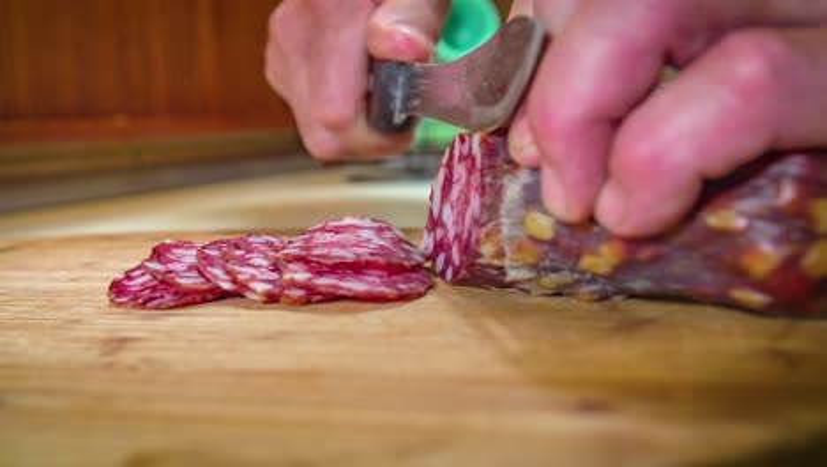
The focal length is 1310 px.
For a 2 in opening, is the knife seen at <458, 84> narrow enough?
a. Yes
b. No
a.
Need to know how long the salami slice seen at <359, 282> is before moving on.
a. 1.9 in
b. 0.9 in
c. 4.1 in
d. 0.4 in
a.
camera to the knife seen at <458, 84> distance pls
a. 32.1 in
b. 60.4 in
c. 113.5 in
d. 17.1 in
d.
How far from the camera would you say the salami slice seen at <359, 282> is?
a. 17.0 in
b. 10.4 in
a.
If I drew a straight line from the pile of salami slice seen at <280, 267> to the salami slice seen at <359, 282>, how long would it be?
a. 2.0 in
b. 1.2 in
b.
